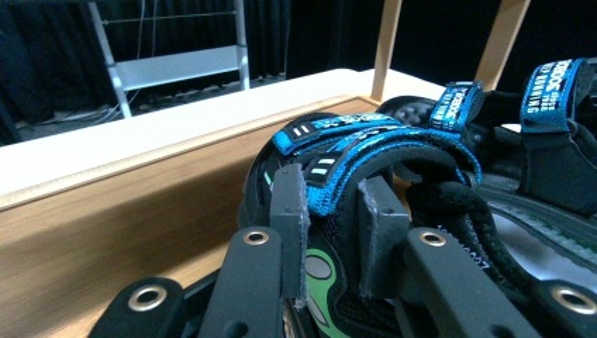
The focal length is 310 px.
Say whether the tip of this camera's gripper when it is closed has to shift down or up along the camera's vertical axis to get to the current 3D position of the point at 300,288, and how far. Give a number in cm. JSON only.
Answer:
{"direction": "down", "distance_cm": 2.2}

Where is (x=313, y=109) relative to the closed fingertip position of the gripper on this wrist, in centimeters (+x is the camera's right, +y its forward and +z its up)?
(1.1, 30.7, 9.0)

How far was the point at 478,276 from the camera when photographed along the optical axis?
0.057 m

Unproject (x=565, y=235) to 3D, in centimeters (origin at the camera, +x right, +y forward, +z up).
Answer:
(14.8, 16.9, -3.7)

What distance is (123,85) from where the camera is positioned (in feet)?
5.557

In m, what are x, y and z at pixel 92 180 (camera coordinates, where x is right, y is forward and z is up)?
(-0.193, 0.283, -0.011)

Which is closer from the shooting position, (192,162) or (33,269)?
(33,269)

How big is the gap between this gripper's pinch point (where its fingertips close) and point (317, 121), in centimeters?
4.2

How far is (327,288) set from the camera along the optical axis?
8.5cm

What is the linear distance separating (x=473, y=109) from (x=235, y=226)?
7.31 inches

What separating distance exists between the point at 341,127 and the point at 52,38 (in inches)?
85.90

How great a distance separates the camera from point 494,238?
3.32 inches

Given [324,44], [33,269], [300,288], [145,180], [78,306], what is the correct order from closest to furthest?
[300,288], [78,306], [33,269], [145,180], [324,44]

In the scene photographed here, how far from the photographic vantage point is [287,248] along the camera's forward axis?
0.074 m

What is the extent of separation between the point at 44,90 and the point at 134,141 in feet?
6.337

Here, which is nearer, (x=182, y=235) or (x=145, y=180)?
(x=182, y=235)

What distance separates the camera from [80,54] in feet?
5.826

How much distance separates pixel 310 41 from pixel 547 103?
1574 mm

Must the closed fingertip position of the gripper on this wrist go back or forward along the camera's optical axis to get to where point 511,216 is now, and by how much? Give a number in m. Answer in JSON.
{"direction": "forward", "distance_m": 0.070}

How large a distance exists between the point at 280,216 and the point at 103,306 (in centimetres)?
17.4

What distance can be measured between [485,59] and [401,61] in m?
0.849

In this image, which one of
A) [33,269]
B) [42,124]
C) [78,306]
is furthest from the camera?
[42,124]

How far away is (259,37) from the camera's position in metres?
2.357

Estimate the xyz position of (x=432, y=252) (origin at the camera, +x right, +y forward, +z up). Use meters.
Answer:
(0.028, 0.064, -0.017)

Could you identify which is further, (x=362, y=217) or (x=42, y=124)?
(x=42, y=124)

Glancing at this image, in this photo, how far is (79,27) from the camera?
1.701 m

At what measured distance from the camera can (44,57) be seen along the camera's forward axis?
66.54 inches
